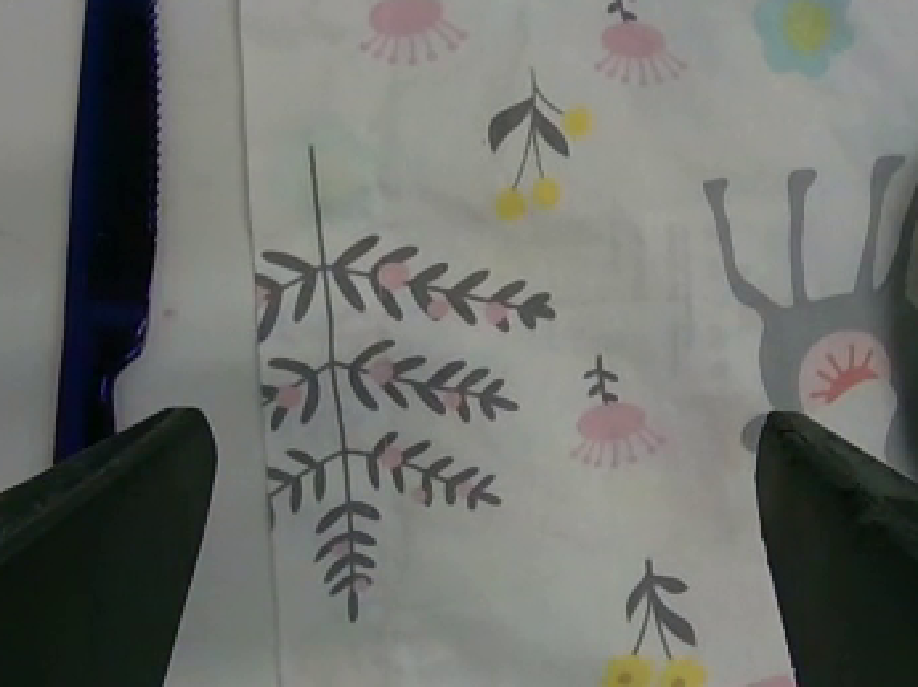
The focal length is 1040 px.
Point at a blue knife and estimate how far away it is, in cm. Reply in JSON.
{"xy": [115, 173], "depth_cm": 24.5}
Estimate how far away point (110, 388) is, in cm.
24.8
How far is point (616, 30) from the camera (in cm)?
26.0
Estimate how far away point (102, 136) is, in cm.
24.4
